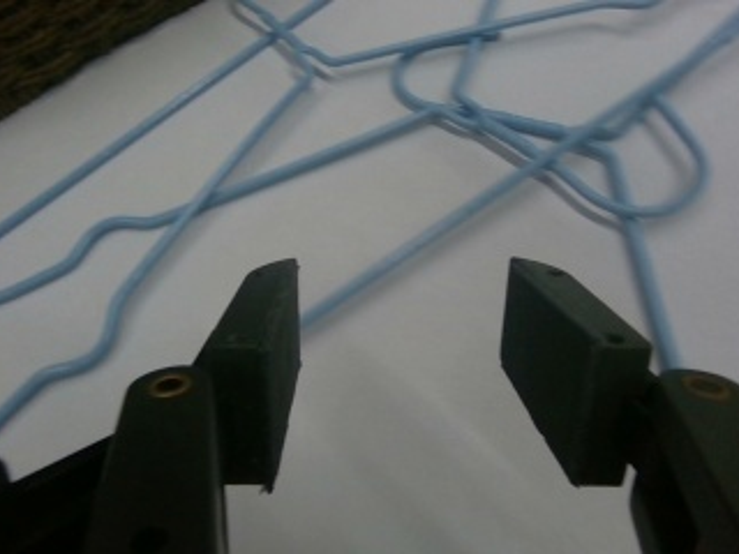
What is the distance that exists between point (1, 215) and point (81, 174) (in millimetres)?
38

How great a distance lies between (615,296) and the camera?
0.572 ft

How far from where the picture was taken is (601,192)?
19.5 cm

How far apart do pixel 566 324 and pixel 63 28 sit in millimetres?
261

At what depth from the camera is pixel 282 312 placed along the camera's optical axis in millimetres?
84

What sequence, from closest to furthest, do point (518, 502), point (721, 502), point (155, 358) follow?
point (721, 502)
point (518, 502)
point (155, 358)

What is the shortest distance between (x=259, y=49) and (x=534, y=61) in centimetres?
13.1

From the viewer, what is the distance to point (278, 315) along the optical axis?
0.082m

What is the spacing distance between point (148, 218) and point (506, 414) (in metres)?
0.155

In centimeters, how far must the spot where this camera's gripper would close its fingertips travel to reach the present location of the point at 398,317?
6.5

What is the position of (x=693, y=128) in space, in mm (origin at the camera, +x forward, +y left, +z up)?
(205, -131, 60)

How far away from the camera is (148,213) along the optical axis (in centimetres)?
20.6

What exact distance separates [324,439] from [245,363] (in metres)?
0.098

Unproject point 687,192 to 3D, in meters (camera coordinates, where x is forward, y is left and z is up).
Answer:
(0.191, -0.120, 0.032)

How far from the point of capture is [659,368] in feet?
0.531

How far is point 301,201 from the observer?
20.3 cm

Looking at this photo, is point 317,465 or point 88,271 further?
point 88,271

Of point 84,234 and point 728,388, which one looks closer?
point 728,388

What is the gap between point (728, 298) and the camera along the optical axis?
17.1cm

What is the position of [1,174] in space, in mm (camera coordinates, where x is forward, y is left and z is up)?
(221, 167, 47)

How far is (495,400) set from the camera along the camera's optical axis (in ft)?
0.531

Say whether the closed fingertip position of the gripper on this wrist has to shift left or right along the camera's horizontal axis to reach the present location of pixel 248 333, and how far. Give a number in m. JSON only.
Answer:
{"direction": "left", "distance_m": 0.024}

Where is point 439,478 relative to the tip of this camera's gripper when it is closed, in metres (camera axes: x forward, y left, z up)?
(0.040, -0.015, -0.055)

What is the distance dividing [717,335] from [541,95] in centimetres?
11.8

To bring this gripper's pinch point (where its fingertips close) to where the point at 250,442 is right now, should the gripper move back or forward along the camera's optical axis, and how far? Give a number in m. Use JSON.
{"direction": "back", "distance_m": 0.038}

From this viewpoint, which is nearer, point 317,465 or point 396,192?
point 317,465

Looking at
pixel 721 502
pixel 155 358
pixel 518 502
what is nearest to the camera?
pixel 721 502
